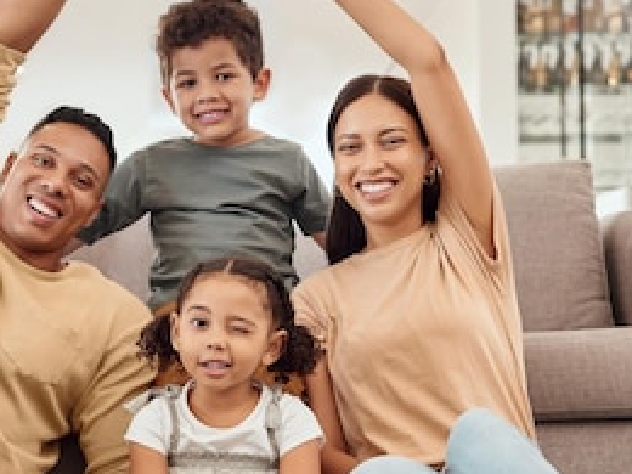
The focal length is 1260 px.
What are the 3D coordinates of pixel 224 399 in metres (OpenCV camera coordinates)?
(-0.11, 0.20, 1.55)

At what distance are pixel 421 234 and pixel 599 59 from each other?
639 centimetres

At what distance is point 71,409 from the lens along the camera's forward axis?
1595 mm

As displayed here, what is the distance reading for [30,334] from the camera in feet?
4.99

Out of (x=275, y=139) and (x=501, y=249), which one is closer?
(x=501, y=249)

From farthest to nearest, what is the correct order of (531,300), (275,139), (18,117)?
(18,117)
(531,300)
(275,139)

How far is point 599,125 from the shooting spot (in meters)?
7.85

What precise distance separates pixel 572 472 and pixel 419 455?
642 millimetres

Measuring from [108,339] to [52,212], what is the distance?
18 centimetres

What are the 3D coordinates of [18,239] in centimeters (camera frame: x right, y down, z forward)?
(-39, 0, 162)

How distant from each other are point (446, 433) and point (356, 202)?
34 centimetres

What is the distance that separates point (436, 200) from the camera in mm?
1749

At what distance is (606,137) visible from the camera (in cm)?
786

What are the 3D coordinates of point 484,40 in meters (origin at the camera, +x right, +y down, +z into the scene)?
(0.96, -1.13, 7.45)

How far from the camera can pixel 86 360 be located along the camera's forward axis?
1.57 meters

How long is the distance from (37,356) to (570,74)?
6.65m

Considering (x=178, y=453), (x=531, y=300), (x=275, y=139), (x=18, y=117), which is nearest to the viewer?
(x=178, y=453)

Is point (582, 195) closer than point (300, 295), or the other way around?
point (300, 295)

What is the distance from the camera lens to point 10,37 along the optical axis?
162cm

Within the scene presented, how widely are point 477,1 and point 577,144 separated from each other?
108 cm

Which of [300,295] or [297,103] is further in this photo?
[297,103]

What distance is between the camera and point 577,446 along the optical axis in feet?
6.85

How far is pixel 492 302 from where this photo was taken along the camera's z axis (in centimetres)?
164
